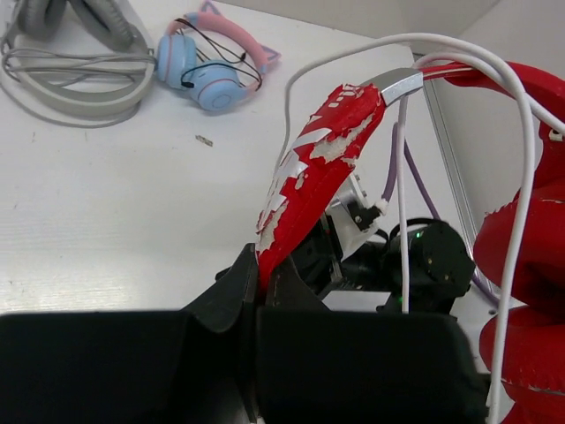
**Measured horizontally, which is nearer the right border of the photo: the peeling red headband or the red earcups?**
the red earcups

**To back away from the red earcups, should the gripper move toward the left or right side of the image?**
left

